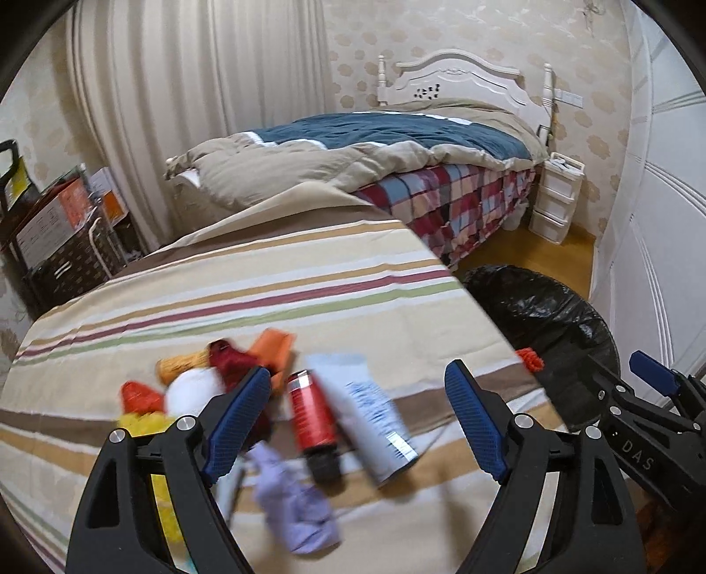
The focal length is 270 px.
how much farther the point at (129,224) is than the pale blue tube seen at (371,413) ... 111 centimetres.
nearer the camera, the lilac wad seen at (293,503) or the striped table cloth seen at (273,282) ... The lilac wad.
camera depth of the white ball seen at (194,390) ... 13 centimetres.
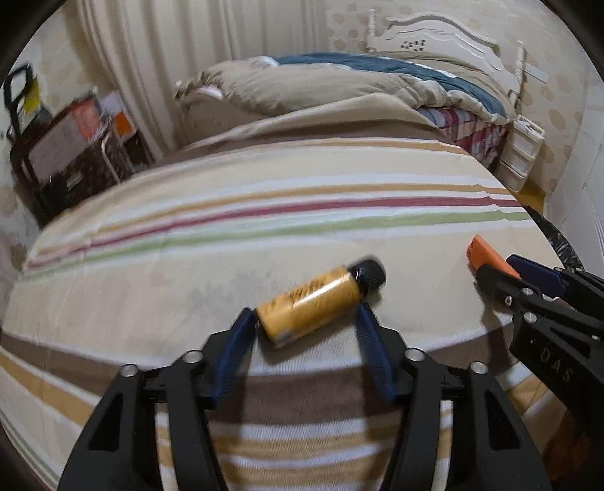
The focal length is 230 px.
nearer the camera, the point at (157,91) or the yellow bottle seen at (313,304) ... The yellow bottle seen at (313,304).
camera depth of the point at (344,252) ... 15 centimetres.
